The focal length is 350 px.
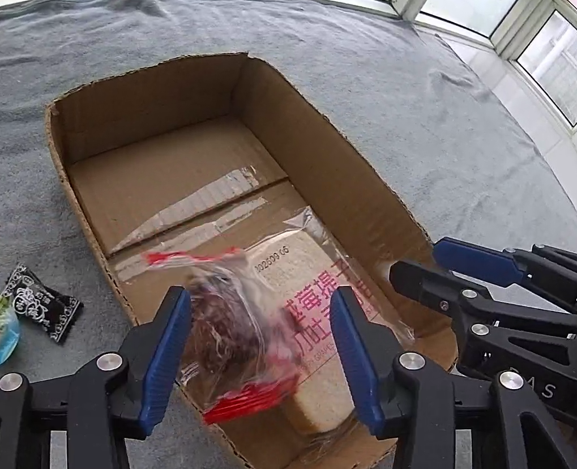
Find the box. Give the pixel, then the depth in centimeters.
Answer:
(381, 191), 23.0 centimeters

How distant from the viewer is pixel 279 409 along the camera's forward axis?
0.608ft

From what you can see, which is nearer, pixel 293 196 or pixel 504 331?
pixel 504 331

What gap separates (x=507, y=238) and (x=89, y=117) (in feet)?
1.496

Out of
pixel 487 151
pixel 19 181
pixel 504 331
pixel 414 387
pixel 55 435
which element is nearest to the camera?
pixel 414 387

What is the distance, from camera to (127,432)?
63mm

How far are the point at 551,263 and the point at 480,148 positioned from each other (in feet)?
1.277

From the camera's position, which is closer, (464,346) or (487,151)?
(464,346)

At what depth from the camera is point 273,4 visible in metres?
0.456

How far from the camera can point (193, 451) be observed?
0.529ft

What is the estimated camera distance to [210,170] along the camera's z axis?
0.251 m

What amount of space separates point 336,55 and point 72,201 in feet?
1.347

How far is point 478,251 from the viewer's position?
18.0 cm

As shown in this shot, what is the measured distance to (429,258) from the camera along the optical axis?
0.724 ft

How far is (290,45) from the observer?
1.318 feet

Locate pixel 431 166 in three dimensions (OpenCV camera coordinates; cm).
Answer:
(16.9, -7.6, 38.0)

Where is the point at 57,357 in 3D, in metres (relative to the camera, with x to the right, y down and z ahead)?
(-0.126, 0.072, 0.154)

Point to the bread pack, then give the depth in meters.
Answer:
[319,339], 0.175 meters

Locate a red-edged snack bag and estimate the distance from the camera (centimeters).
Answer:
(234, 333), 14.6 centimeters

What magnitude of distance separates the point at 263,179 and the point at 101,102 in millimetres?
132
